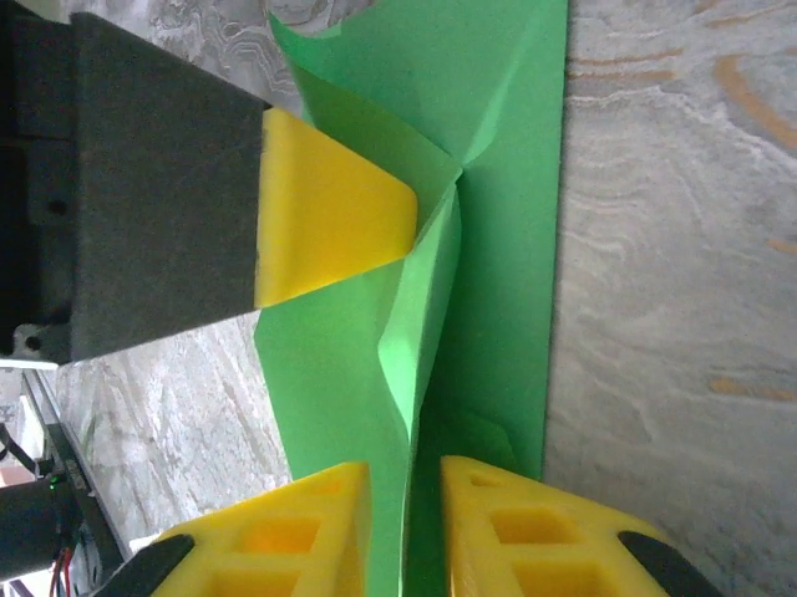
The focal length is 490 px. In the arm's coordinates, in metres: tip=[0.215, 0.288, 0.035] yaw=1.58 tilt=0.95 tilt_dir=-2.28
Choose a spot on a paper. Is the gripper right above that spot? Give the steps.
Paper: at (468, 71)
Where the gripper would land: (467, 467)
Error right in the image ≈ 0.007 m
Error up in the image ≈ 0.089 m
Image right, in the arm's axes = (cos(yaw), sin(yaw)) = (cos(1.58), sin(1.58)) = (-0.009, 1.000)
Image up, in the arm's axes = (-sin(yaw), cos(yaw)) = (-1.000, -0.009)
Move = error right × image right + error up × image up = 0.007 × (-0.009, 1.000) + 0.089 × (-1.000, -0.009) = (-0.089, 0.006) m
Target = tip + move = (0.215, 0.288) + (-0.089, 0.006) = (0.126, 0.294) m
Length of the move = √((-0.089)² + 0.006²) = 0.089 m
Lined up (within 0.02 m)? 0.089 ≥ 0.02, so no
